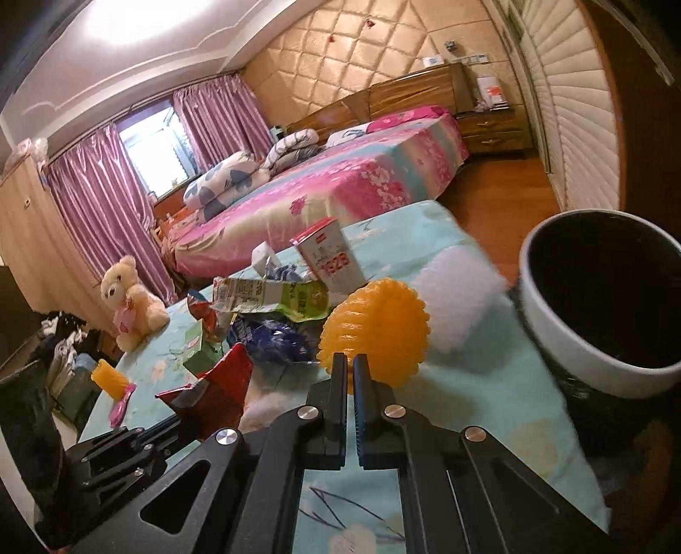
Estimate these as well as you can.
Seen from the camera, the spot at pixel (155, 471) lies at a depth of 88mm.
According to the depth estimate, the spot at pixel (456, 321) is 156mm from the camera.
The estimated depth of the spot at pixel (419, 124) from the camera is 1261mm.
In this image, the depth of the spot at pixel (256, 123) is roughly 2444mm.
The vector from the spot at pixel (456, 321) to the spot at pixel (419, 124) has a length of 1531mm.
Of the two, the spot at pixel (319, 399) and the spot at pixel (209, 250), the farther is the spot at pixel (209, 250).
